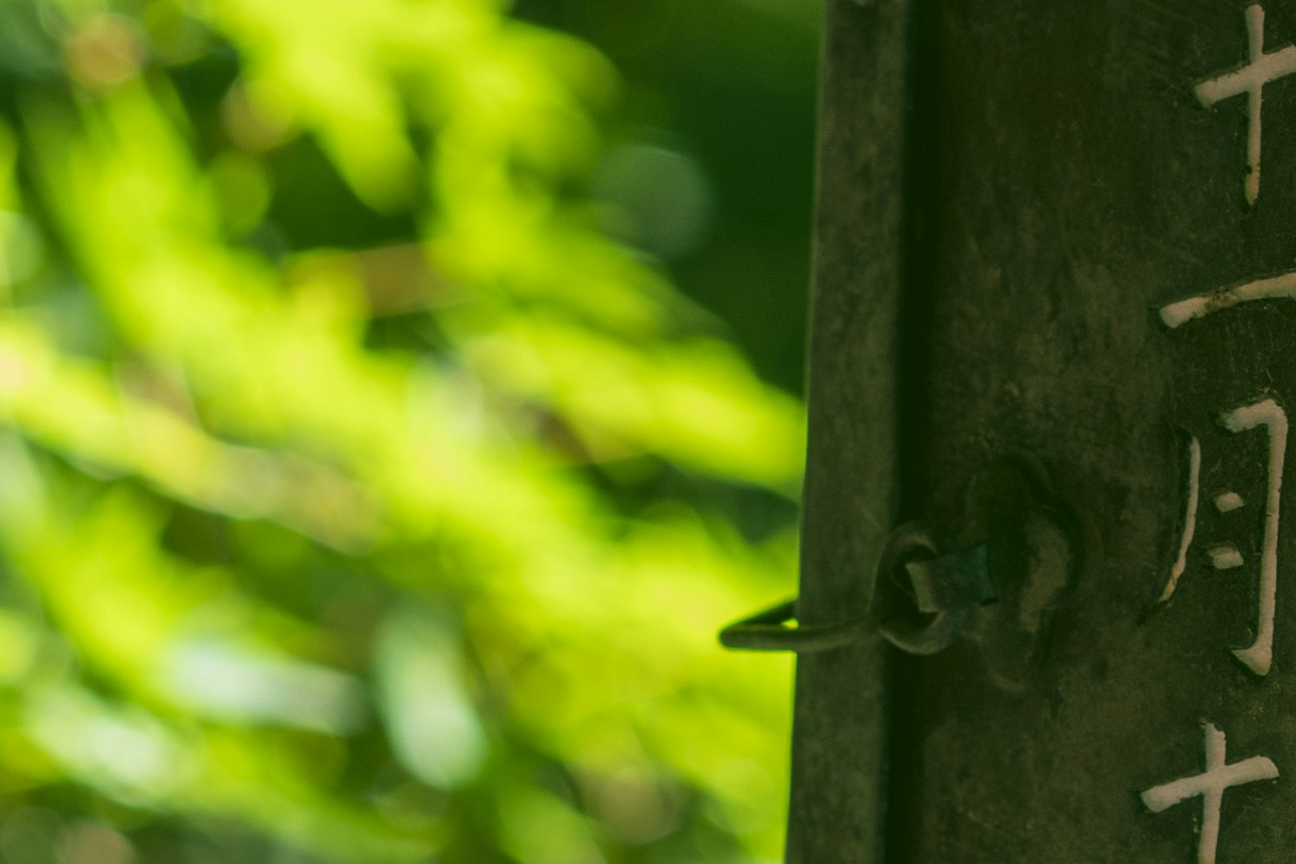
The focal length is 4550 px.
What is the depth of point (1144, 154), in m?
0.864
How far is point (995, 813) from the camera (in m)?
0.880
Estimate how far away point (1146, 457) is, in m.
0.863
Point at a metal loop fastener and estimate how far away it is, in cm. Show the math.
Position in the image: (892, 604)
Opposite edges: (728, 647), (993, 570)
Size in the image = sqrt((993 - 728)^2 + (647 - 570)^2) = 276 px
Real size ≈ 5.3 cm
Depth = focal length * real size / size in the image = 4550 * 5.3 / 276 = 87.4 cm
